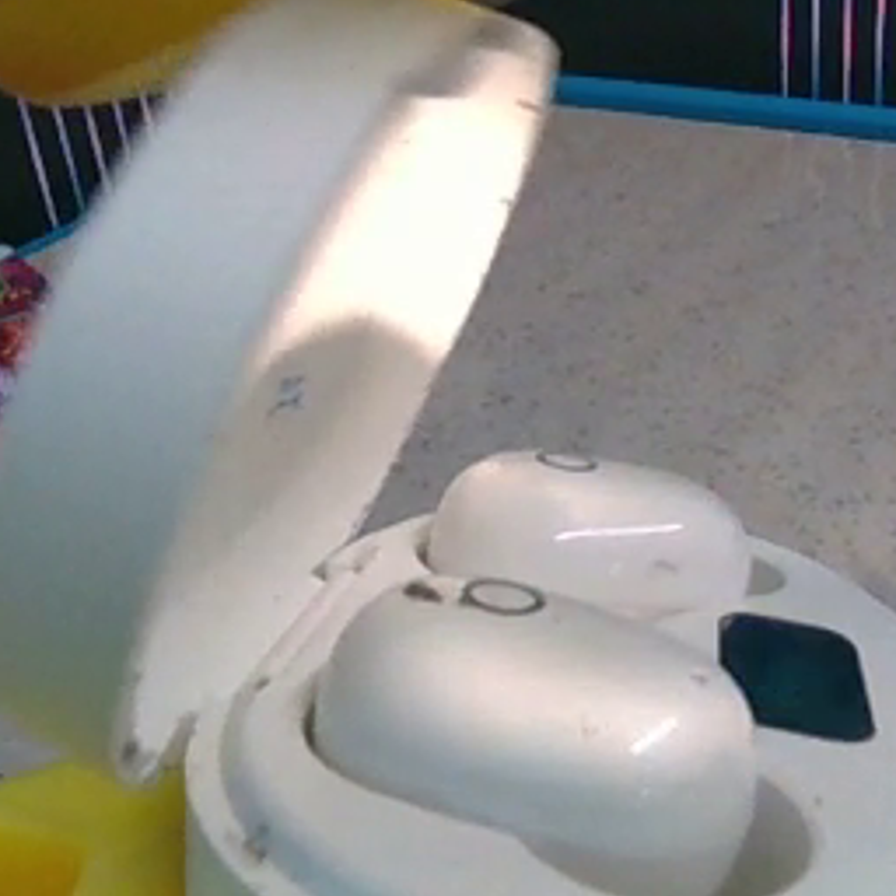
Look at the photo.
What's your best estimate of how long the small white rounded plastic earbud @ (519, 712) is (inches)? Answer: 0.8 inches
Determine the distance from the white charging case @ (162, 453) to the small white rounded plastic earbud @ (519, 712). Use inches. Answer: 0.8 inches
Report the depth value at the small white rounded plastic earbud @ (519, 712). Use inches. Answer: 2.3 inches
